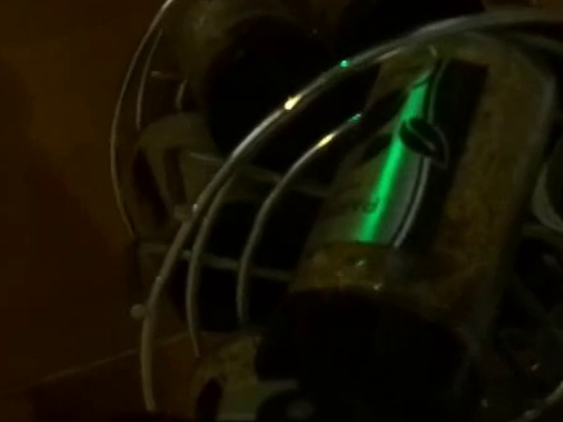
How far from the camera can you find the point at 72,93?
377mm

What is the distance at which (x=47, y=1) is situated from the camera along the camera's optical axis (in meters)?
0.358

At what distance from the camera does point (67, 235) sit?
15.96 inches

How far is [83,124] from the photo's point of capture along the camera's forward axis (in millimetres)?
383

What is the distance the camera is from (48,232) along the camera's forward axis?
0.403 meters

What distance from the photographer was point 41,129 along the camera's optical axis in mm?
381

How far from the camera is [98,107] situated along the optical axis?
0.382m

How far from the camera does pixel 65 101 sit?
1.239 ft

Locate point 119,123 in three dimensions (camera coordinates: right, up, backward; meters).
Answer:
(-0.065, 0.035, -0.383)

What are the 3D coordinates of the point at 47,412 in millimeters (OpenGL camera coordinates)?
(-108, -93, -437)

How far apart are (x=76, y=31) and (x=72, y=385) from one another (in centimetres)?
17.0

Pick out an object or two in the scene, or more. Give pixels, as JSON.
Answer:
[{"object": "rack", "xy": [287, 109]}, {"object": "clear bottle", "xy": [470, 182]}]
